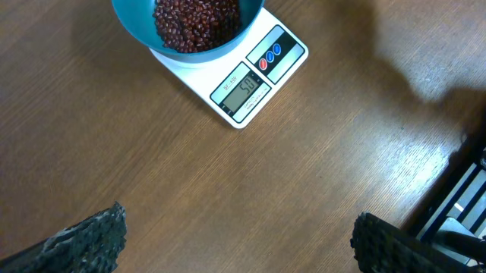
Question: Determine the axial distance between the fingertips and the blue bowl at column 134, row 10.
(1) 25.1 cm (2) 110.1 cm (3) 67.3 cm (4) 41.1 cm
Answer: 1

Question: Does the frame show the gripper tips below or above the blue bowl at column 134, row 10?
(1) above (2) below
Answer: 2

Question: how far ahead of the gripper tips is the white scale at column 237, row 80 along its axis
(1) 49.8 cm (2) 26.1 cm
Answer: 2

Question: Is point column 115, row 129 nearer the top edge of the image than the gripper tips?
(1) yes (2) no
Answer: 1

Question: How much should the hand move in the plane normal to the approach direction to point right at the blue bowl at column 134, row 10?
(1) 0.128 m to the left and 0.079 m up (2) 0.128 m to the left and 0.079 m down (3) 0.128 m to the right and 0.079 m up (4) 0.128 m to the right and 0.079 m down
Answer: 1

